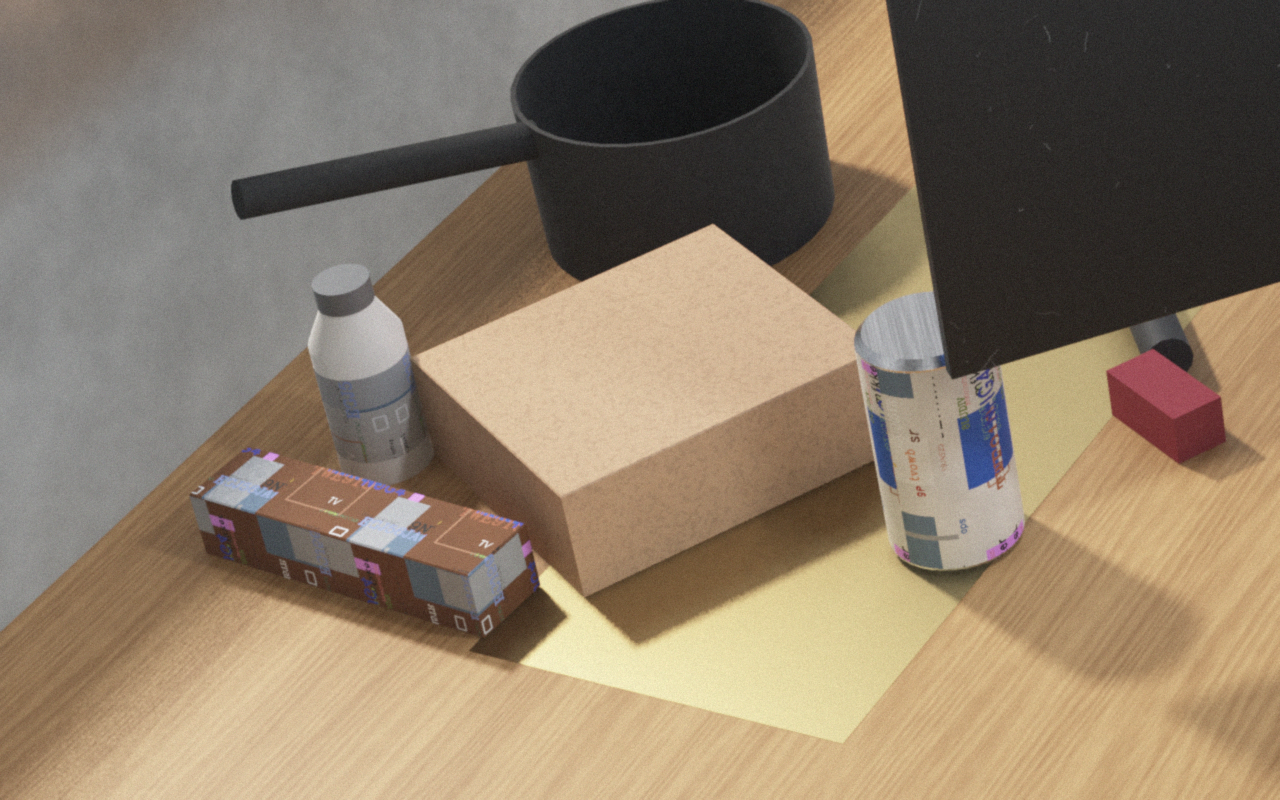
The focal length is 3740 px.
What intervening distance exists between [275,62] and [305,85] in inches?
1.38

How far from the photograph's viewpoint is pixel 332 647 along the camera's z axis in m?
1.824

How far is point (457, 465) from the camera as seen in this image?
6.307 feet

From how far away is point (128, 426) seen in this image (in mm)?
2229

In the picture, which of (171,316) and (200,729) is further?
(171,316)

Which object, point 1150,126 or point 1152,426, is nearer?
point 1150,126

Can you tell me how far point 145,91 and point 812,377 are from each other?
21.55 inches

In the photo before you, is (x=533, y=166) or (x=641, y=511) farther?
(x=533, y=166)

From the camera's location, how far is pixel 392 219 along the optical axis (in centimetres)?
242.3

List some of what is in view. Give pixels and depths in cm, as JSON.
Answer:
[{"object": "block", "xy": [1166, 406], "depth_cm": 181.8}, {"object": "bottle", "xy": [366, 380], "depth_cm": 190.1}]

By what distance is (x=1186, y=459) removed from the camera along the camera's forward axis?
71.79 inches

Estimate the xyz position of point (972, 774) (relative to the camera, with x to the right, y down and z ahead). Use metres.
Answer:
(0.147, 0.166, 1.654)

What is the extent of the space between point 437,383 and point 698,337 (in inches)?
5.30

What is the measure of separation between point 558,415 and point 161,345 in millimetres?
468

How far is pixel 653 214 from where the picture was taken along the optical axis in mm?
2017

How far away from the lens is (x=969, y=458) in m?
1.744

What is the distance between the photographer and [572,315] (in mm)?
1925

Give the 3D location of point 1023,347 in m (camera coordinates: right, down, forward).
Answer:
(0.174, -0.024, 1.693)
